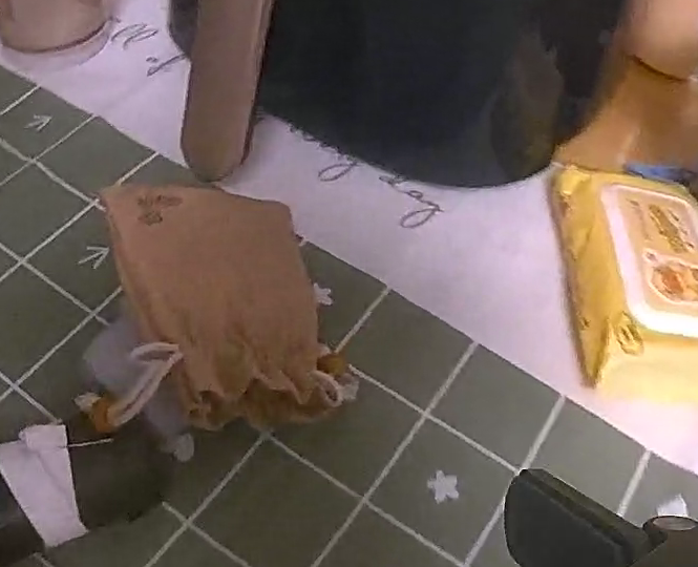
- lens-to-point (516, 242) distance: 16 inches
- point (241, 242)–point (516, 242) distance: 6 inches
- distance camera to point (181, 519): 11 inches
- point (241, 242) depth (from camera): 13 inches
- lens-to-point (425, 457) distance: 13 inches
- spatial distance point (181, 519) to point (250, 298): 4 inches
- point (48, 381) distance to camera: 12 inches
- 3D distance between point (425, 457) and point (48, 381): 6 inches
